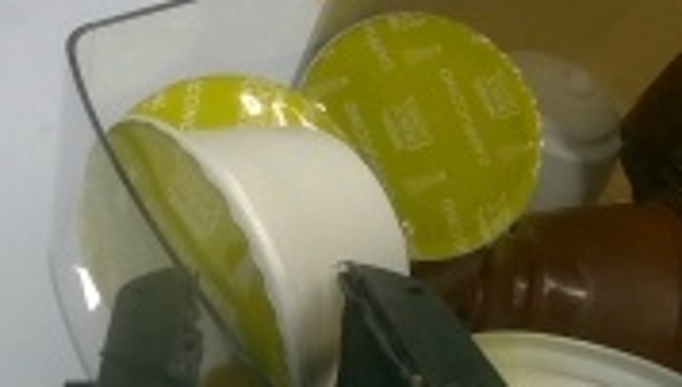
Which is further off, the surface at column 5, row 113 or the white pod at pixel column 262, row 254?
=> The more distant is the surface at column 5, row 113.
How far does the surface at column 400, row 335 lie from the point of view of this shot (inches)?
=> Roughly 3.5 inches.
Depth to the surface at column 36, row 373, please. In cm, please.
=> The camera is 25.0 centimetres from the surface at column 36, row 373.
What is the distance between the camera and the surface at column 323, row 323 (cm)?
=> Roughly 11.5 centimetres from the viewpoint.
